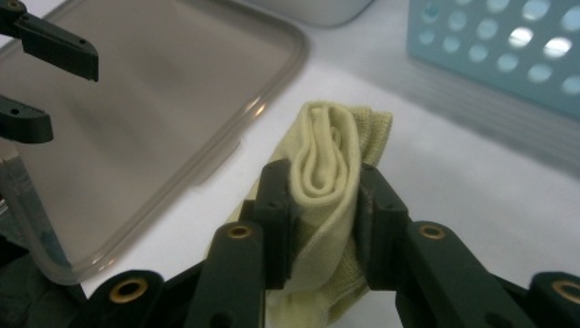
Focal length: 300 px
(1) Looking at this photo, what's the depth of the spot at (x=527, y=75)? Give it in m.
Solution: 0.149 m
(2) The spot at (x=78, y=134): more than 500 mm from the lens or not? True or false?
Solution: false
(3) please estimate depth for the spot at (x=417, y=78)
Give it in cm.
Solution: 18.8 cm
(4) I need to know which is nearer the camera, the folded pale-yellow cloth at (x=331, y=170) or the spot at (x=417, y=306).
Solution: the spot at (x=417, y=306)
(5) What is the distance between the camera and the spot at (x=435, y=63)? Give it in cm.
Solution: 18.4 cm
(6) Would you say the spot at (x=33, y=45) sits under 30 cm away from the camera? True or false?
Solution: true
